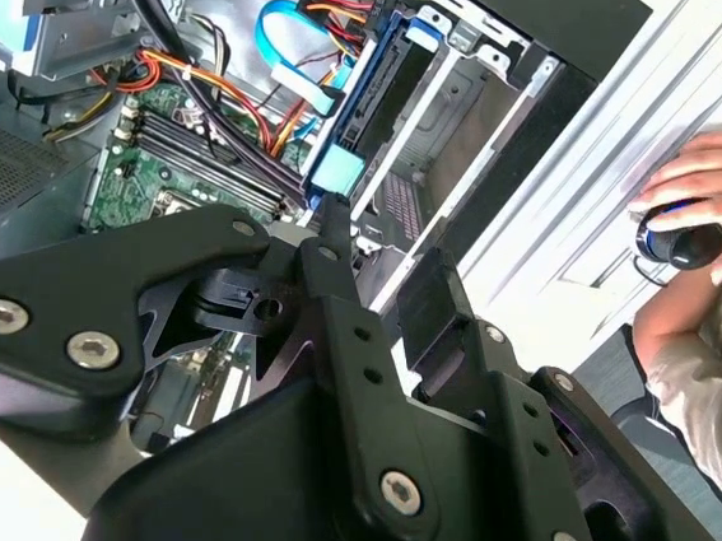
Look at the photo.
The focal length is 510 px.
- Need to know if pixel (x=326, y=475) is further from the camera than pixel (x=227, y=287). Answer yes or no.
- no
- Need to know if pixel (x=316, y=66) is further from the camera than pixel (x=82, y=252). Answer yes or no.
- yes
- Need to know if pixel (x=507, y=245) is further from the camera than pixel (x=336, y=470). Answer yes or no.
- yes
- depth from camera for pixel (x=293, y=472)
(Unit: inches) Answer in a sentence.
- Relative to the camera, pixel (x=293, y=472) sits at a depth of 3 inches.
- Q: distance between pixel (x=82, y=252) and pixel (x=336, y=470)? (Unit: inches) Answer in a sentence.
- A straight line from pixel (x=82, y=252) to pixel (x=336, y=470) would be 2 inches long.
